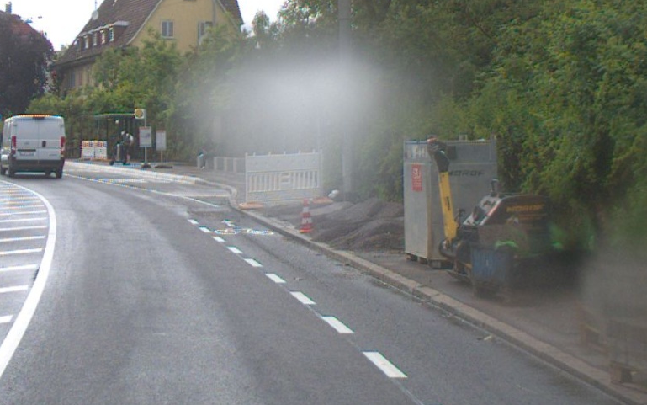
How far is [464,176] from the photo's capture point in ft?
51.4

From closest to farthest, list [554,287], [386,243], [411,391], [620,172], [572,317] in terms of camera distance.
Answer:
[411,391]
[572,317]
[554,287]
[620,172]
[386,243]

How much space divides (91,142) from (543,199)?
219 feet

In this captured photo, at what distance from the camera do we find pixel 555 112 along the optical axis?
18.8m

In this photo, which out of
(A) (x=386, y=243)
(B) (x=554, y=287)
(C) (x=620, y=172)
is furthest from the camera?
(A) (x=386, y=243)

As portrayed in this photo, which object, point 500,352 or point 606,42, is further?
point 606,42

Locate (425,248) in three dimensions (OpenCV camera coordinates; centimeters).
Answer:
(118, 51, 1614)

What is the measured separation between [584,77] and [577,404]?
7386 millimetres

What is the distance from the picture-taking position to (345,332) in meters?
10.9

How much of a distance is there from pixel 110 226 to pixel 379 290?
9.82m

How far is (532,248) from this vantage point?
13.3 meters

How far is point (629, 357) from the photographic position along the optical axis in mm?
8550

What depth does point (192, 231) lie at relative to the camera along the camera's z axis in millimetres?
22822

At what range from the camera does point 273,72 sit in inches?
2141

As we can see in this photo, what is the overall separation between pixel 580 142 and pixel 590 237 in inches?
40.0

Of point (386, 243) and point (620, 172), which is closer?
point (620, 172)

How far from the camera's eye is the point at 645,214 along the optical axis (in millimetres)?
13189

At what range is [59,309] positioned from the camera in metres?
12.0

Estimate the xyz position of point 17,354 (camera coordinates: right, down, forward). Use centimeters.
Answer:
(-216, 102, 948)

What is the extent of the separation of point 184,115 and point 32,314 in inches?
2471

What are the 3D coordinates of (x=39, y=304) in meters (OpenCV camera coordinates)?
(-2.61, 0.89, 12.34)

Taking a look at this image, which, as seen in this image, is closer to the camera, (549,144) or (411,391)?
(411,391)

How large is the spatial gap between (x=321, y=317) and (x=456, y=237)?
8.73 ft
